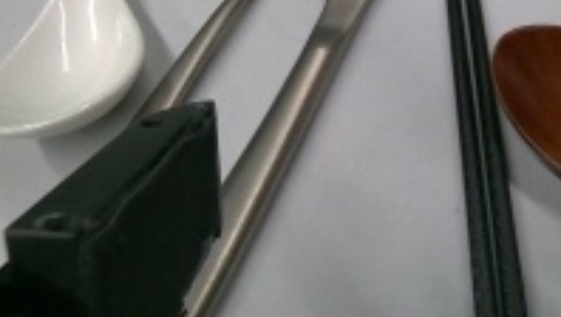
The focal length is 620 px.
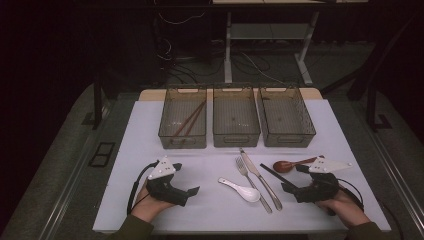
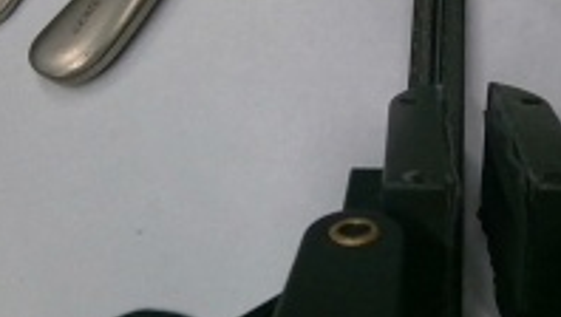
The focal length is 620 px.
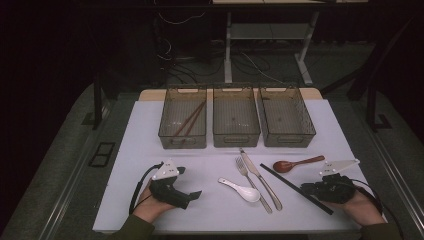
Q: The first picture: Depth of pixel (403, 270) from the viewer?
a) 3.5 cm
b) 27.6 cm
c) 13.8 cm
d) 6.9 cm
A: c
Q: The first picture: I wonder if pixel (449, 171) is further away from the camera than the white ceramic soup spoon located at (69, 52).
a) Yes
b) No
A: b
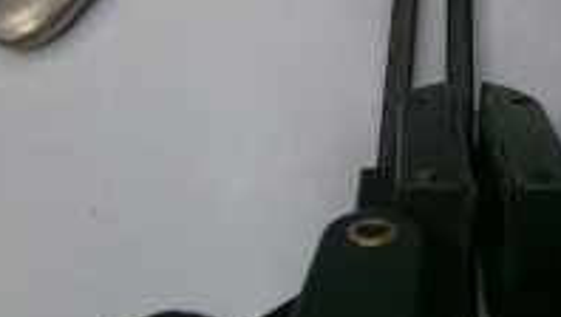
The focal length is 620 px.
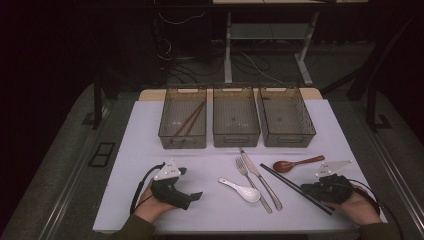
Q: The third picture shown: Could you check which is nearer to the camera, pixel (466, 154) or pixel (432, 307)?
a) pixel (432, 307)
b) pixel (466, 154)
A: a
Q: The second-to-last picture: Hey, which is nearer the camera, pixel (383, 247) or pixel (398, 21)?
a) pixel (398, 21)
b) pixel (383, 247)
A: b
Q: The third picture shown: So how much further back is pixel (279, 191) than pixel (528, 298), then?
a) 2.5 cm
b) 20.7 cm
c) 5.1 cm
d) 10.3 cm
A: c
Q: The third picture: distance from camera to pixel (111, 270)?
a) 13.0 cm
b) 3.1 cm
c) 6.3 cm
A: a
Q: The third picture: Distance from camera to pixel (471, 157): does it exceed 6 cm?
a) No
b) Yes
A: b
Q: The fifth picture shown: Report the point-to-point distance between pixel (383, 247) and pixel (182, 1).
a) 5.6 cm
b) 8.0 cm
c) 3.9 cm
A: b
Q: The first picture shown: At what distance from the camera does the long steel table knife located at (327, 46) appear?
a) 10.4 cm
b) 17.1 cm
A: b
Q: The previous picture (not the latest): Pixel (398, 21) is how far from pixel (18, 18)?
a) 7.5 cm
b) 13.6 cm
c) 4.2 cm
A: a
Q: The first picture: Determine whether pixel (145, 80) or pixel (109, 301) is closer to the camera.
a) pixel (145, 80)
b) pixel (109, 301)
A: b
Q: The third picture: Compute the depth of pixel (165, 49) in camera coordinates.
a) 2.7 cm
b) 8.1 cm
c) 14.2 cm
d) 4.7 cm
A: c
